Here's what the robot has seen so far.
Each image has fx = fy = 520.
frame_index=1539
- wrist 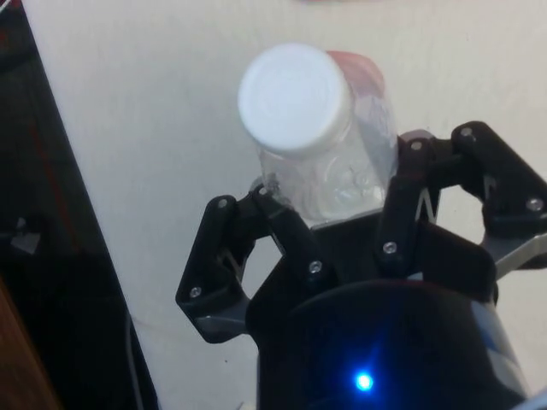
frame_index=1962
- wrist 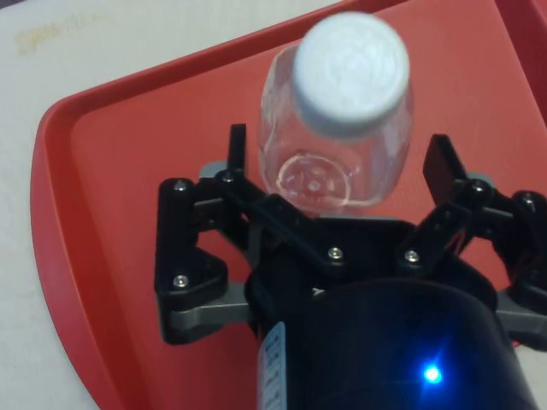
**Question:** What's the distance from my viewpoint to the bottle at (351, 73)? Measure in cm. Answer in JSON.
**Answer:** {"result_cm": 14.1}

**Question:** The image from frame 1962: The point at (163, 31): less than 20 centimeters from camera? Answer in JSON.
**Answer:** {"result": false}

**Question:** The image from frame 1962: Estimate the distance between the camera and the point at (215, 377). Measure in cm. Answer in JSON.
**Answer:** {"result_cm": 35.8}

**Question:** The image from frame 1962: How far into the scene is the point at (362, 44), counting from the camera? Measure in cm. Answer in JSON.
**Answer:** {"result_cm": 14.2}

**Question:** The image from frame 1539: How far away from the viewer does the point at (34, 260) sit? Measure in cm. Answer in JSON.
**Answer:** {"result_cm": 180.2}

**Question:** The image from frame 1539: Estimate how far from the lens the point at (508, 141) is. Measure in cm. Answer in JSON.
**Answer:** {"result_cm": 52.9}

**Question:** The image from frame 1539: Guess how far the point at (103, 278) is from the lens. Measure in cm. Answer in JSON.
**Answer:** {"result_cm": 168.1}

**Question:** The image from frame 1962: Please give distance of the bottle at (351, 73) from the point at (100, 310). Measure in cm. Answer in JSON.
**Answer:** {"result_cm": 26.6}

